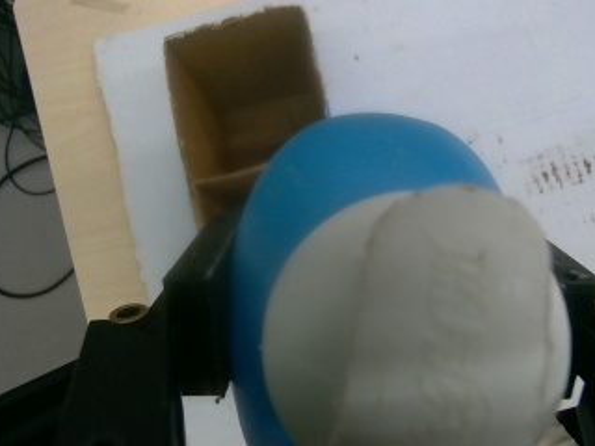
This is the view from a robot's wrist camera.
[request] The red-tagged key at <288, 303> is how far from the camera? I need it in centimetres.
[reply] Not in this picture.
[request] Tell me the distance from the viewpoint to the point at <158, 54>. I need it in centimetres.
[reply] 45.2
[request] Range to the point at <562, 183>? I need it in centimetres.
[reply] 40.4
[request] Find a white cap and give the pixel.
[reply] <415, 322>
